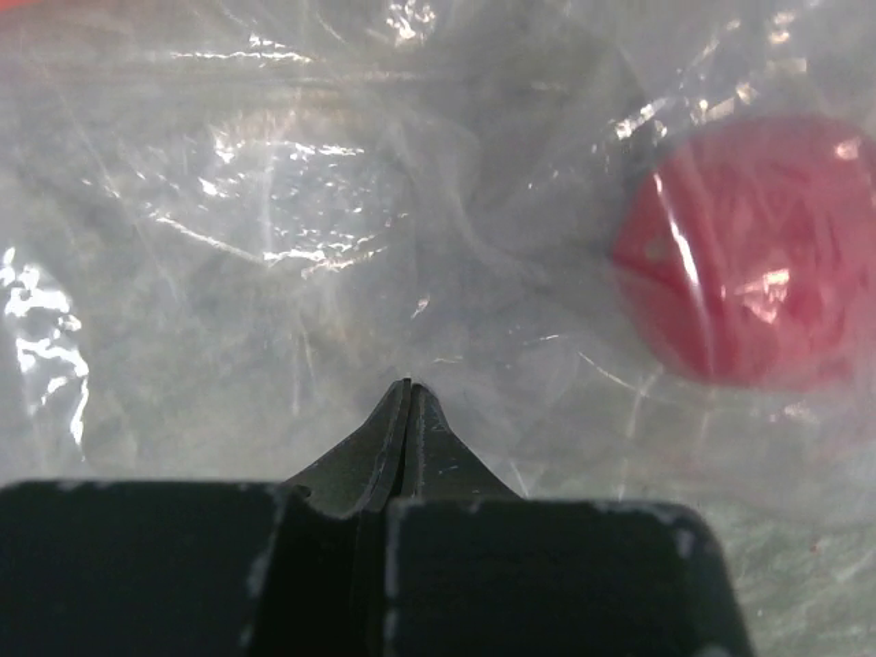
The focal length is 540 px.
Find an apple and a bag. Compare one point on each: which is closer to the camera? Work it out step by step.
Apple: pixel (760, 255), depth ≈ 14.7 cm
Bag: pixel (315, 205), depth ≈ 17.7 cm
Compare the depths: 14.7 < 17.7
Closer: apple
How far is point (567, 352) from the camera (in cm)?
19.9
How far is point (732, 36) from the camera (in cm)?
16.2
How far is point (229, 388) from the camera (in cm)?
20.1
